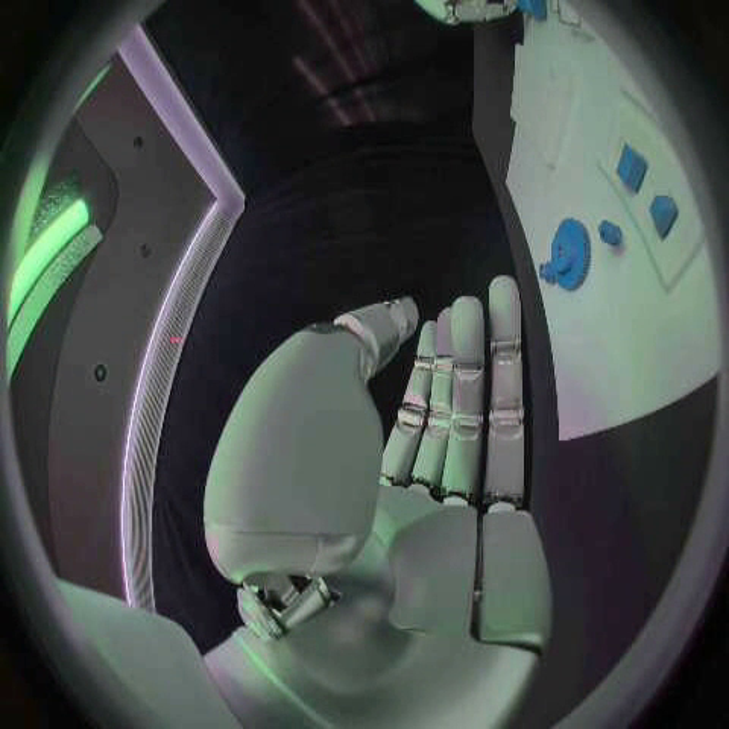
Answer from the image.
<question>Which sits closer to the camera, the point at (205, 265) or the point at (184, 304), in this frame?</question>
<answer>I'd say the point at (184, 304).</answer>
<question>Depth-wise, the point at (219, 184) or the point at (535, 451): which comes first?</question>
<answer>The point at (535, 451) is in front.</answer>
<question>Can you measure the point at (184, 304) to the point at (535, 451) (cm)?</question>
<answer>About 178.4 centimetres apart.</answer>
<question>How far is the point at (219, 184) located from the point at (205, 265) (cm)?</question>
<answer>That's roughly 92.6 centimetres.</answer>
